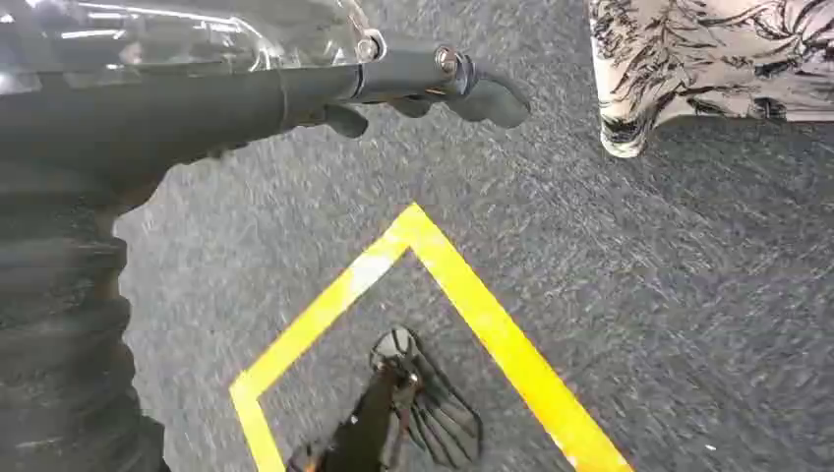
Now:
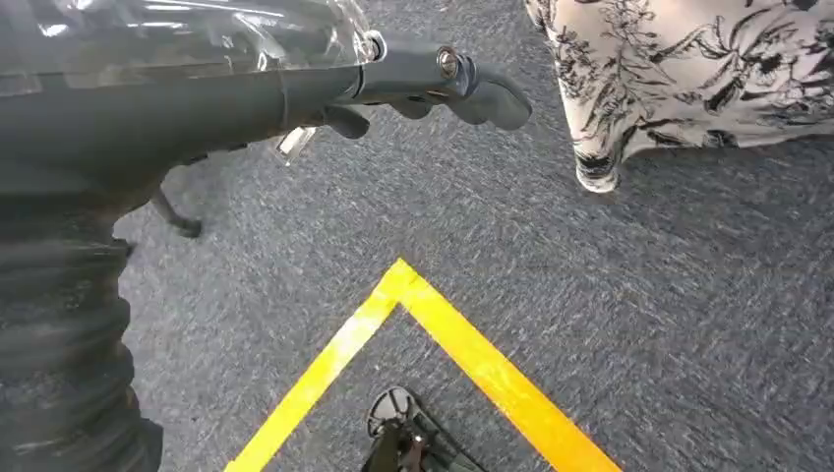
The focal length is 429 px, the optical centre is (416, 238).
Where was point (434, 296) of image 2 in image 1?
[444, 244]
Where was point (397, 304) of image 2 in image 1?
[408, 248]
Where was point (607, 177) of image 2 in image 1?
[631, 142]
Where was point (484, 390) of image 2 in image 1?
[481, 340]
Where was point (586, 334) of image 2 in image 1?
[589, 301]
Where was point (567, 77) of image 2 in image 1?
[603, 35]
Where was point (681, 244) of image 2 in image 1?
[701, 223]
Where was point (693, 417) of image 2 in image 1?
[679, 392]
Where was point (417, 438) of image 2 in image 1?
[413, 377]
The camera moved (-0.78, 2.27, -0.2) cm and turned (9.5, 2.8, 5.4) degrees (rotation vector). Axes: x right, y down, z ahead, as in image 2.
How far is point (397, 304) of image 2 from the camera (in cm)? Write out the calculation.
Match in image 1: (408, 248)
Lens distortion: small
With the camera's turn undone = (408, 248) rotated by (-9.5, -2.8, -5.4) degrees = (391, 322)
Parallax in y = 322 − 304 = 18 px
Pixels from centre = 322 − 238 = 84 px
Depth = (focal length × move down − pixels from centre × move ahead) / parallax = (429 × 2.27 − 84 × (-0.2)) / 18 = (973.83 − (-16.8)) / 18 = 990.63 / 18 = 55.0 cm
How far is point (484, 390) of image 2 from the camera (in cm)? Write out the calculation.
Match in image 1: (481, 340)
Lens distortion: small
With the camera's turn undone = (481, 340) rotated by (-9.5, -2.8, -5.4) degrees = (476, 412)
Parallax in y = 412 − 390 = 22 px
Pixels from centre = 412 − 238 = 174 px
Depth = (focal length × move down − pixels from centre × move ahead) / parallax = (429 × 2.27 − 174 × (-0.2)) / 22 = (973.83 − (-34.8)) / 22 = 1008.63 / 22 = 45.8 cm
